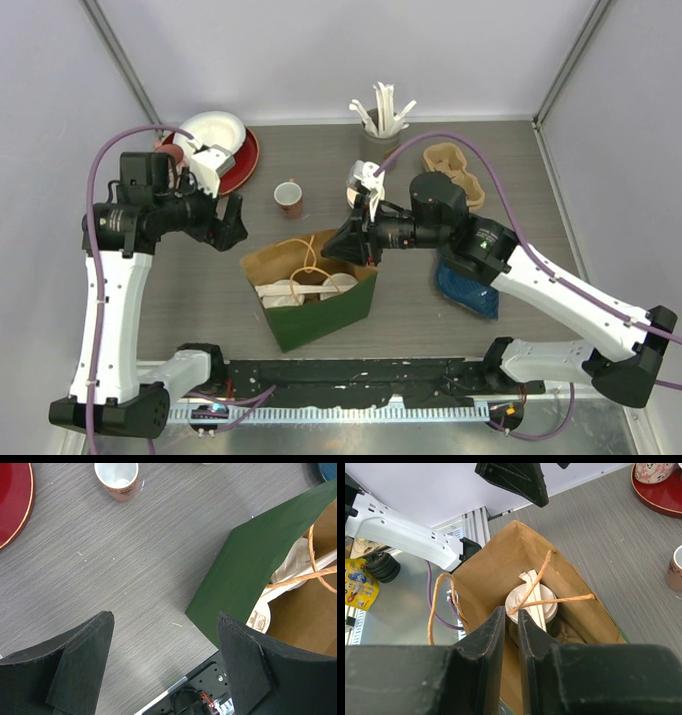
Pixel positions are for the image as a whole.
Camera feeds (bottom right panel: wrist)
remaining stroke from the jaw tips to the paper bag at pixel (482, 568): 125 mm
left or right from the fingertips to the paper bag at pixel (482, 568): left
